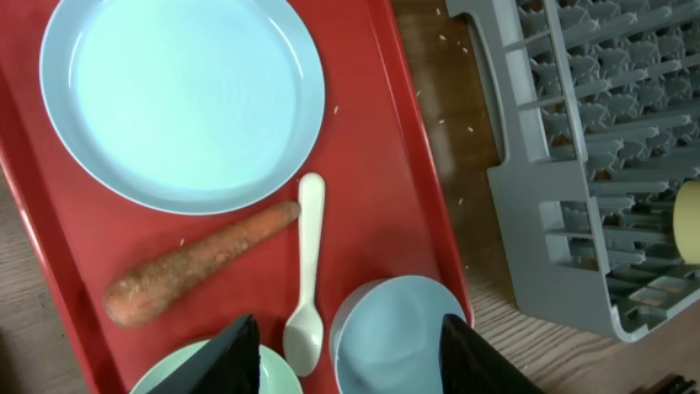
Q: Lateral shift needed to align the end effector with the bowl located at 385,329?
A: It's 2.8 cm to the right.
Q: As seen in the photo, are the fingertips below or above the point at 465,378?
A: In the photo, the fingertips are above the point at 465,378.
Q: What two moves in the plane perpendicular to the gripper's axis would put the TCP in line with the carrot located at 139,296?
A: To line the gripper up with the carrot located at 139,296 in its own frame, it should move 13.4 cm to the left and 9.6 cm down.
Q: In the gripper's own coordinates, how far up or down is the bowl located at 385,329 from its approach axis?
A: In the gripper's own frame, the vertical correction needed to align with the bowl located at 385,329 is 18.2 cm down.
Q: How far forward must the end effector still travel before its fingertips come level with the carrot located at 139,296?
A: Approximately 12.5 cm.
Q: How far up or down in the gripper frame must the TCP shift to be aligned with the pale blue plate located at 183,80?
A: Estimate: 1.8 cm up.
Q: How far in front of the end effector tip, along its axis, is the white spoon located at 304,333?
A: Approximately 16.7 cm.
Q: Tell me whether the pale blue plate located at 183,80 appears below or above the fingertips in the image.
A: In the image, the pale blue plate located at 183,80 is above the fingertips.
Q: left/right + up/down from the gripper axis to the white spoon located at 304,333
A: Move 3.8 cm to the left and 16.9 cm down.
